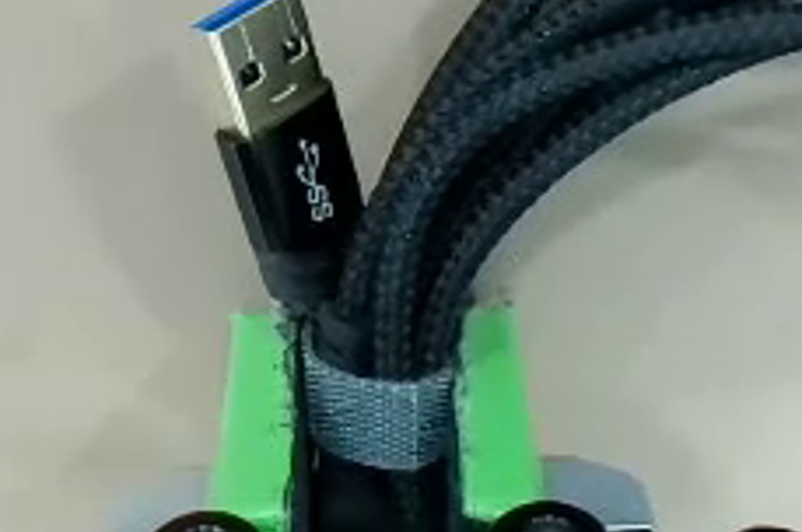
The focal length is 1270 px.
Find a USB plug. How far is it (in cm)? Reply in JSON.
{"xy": [285, 145], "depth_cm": 13.9}
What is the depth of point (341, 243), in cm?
14.4
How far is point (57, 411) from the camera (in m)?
0.158
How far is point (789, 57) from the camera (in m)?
0.147
